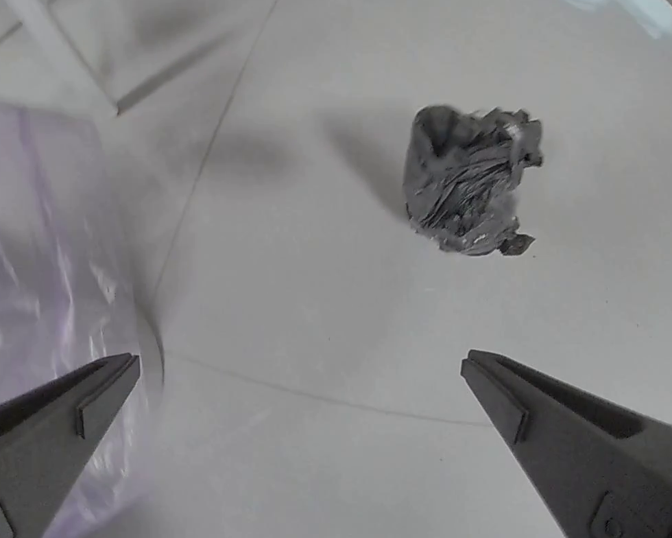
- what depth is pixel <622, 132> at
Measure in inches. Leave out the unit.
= 14.2
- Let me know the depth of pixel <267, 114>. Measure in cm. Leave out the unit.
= 37.6
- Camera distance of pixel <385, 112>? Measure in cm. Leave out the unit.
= 37.4
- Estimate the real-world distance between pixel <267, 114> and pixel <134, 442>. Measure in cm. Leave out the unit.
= 36.9
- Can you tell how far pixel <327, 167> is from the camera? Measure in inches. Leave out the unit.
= 14.1
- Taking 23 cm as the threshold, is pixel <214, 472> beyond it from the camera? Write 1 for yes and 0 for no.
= 1
